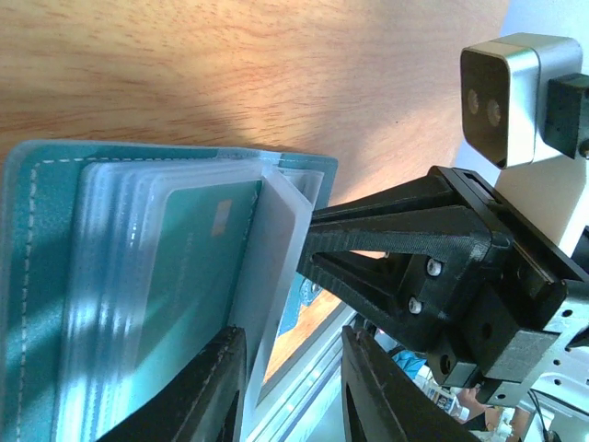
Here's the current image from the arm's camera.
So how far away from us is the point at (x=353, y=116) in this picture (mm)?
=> Roughly 200 millimeters from the viewpoint.
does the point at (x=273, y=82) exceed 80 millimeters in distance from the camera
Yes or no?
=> Yes
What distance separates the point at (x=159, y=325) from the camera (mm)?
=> 100 millimeters from the camera.
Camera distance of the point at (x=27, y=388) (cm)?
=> The camera is 8.3 centimeters from the point at (x=27, y=388).
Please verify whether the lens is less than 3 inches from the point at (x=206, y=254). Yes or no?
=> No
